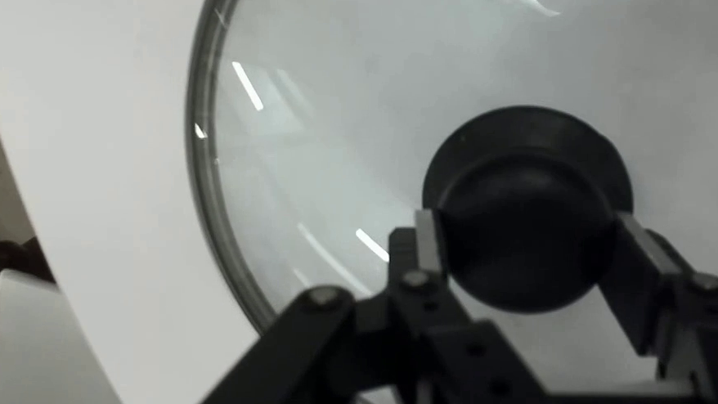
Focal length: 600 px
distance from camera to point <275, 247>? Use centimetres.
24.6
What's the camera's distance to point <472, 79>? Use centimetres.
19.9
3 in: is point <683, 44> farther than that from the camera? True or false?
true
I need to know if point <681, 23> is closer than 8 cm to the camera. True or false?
false
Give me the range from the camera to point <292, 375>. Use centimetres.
9.9
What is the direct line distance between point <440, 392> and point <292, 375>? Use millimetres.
25
